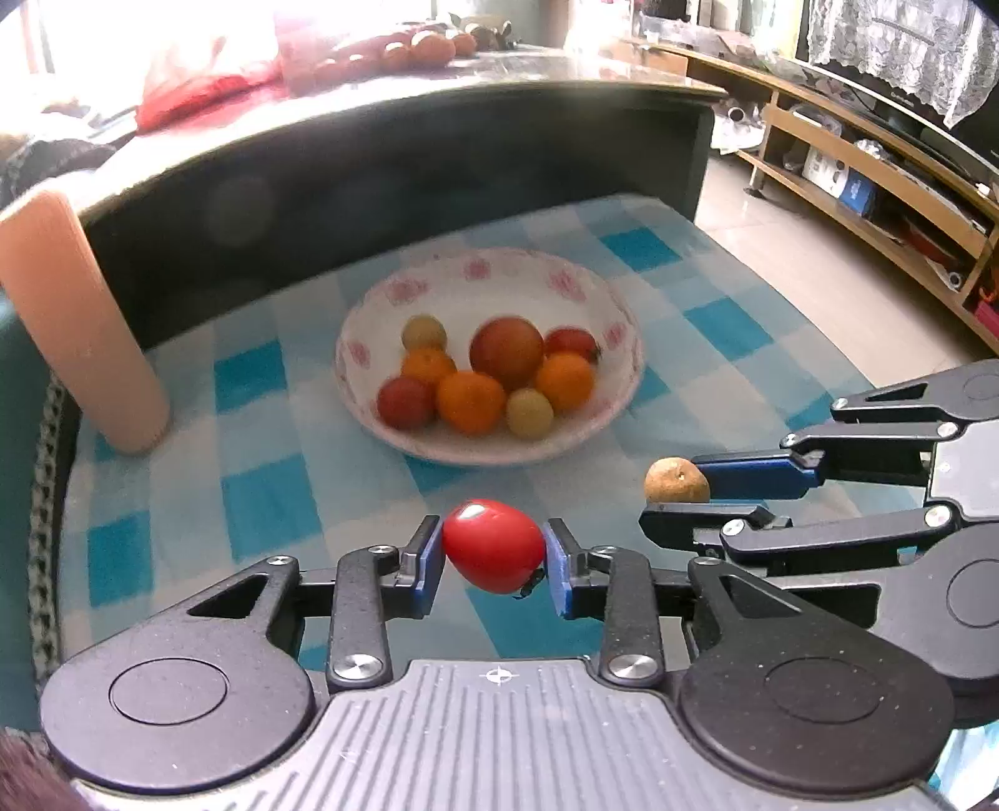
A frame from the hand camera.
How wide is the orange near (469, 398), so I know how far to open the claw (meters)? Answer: roughly 0.036 meters
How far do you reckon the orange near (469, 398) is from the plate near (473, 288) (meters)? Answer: Approximately 0.123 meters.
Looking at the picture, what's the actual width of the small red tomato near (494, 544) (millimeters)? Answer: Probably around 31 millimeters.
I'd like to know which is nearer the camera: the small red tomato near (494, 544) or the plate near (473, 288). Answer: Closer: the small red tomato
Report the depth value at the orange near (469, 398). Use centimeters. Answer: I'd estimate 23.7 centimeters.
